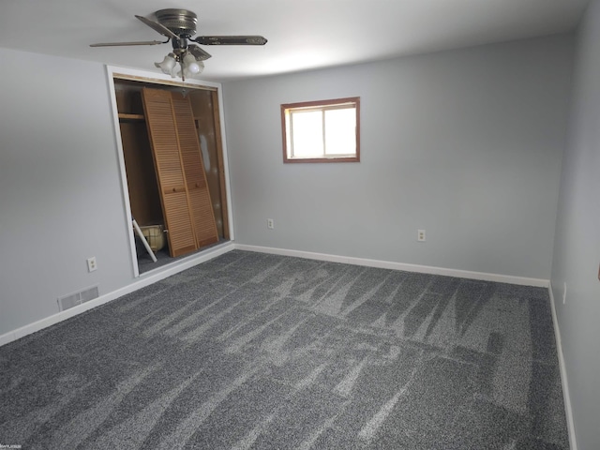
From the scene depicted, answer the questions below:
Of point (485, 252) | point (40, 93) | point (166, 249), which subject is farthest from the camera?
point (166, 249)

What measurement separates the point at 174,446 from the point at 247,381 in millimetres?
548

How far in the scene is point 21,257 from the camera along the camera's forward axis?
273 centimetres

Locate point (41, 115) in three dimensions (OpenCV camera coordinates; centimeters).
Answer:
(-200, -85, 280)

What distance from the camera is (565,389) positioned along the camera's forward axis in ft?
6.27

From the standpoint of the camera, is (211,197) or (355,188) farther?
(211,197)

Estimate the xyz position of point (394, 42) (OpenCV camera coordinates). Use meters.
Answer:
(0.76, -1.46, 2.90)

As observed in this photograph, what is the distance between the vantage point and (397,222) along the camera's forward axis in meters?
3.79

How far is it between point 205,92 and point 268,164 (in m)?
1.24

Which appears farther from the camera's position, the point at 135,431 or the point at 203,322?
the point at 203,322

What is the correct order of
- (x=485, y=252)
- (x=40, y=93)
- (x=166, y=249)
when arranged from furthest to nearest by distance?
(x=166, y=249)
(x=485, y=252)
(x=40, y=93)

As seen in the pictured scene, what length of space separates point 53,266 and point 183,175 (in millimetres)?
1765

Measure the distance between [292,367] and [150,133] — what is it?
3.01m

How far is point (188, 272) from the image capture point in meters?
4.07

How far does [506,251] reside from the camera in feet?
10.9

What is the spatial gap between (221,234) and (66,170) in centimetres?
226

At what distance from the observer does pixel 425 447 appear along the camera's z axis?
1.64 metres

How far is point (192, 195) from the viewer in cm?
448

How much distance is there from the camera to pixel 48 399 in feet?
6.75

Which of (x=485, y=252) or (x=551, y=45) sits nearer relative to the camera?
(x=551, y=45)

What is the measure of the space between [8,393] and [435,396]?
8.06 feet

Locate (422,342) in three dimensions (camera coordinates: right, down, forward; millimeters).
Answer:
(842, 810, 2486)

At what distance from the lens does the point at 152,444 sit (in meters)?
1.71
